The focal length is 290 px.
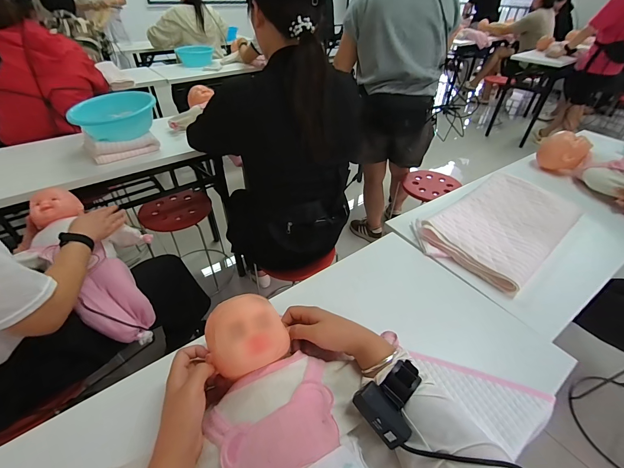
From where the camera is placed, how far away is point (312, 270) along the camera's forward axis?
112.4cm

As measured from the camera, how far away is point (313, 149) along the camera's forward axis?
0.76 metres

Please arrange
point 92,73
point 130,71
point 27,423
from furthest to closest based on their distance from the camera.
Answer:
1. point 130,71
2. point 92,73
3. point 27,423

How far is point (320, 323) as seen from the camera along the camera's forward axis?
1.417ft

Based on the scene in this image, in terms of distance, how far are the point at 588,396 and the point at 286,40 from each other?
160.7 centimetres

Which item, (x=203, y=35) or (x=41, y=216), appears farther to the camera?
(x=203, y=35)

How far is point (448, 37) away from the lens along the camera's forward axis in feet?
3.72

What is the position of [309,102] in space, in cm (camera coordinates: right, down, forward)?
(-0.7, -31.2, 70.1)

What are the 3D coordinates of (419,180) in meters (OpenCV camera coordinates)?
(0.575, -0.288, 1.572)

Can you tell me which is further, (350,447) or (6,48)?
(6,48)

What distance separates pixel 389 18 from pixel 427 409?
1.26 meters

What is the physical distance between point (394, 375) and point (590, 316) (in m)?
0.89

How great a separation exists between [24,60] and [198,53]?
1142mm

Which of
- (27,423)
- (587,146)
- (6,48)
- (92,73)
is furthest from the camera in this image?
(92,73)

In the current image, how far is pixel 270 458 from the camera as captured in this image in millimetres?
312

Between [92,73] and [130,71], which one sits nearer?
[92,73]

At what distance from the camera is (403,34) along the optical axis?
1.11 meters

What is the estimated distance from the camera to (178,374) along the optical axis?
0.39m

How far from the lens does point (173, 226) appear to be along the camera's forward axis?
126.0cm

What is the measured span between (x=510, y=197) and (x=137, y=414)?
1.00m

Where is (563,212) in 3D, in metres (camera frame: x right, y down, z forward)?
(0.643, -0.054, 0.752)

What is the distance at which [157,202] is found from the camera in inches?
53.34

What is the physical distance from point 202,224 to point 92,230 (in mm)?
948
